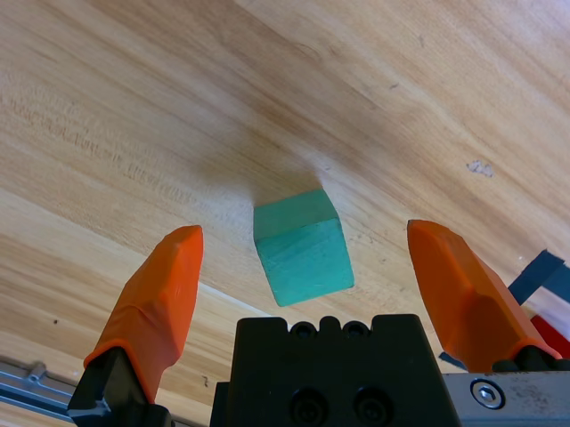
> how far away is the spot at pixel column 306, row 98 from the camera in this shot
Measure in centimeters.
17.6cm.
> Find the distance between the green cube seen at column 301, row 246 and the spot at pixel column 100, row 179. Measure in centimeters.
11.2cm.
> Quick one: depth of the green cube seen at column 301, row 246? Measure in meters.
0.163m.
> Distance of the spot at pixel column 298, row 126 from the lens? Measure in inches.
7.1in.
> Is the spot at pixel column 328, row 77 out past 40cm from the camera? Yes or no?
No.
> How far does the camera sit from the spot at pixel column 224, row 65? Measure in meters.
0.167m.
